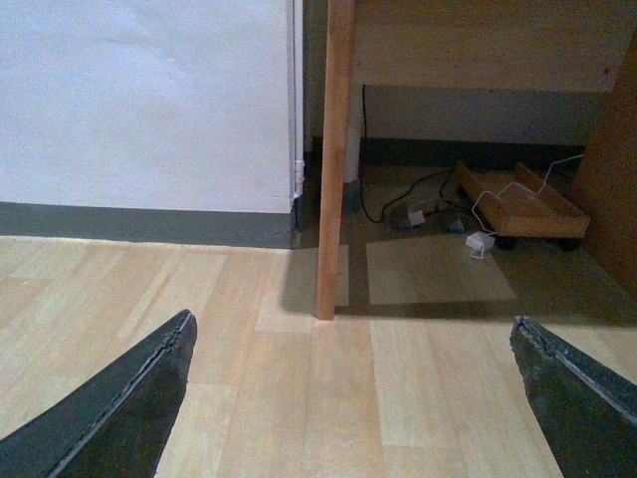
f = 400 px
What's the camera depth reading for the point at [303, 354]?
Answer:
78.6 cm
Any idea how far the point at [587, 233] is from the point at [262, 156]?
Answer:
91.5 cm
Measure how far the point at [442, 270] and the desk leg at [333, 160] are from each other.
Answer:
51.0 cm
Is there a wood floor in this image? Return a boolean.
Answer:
true
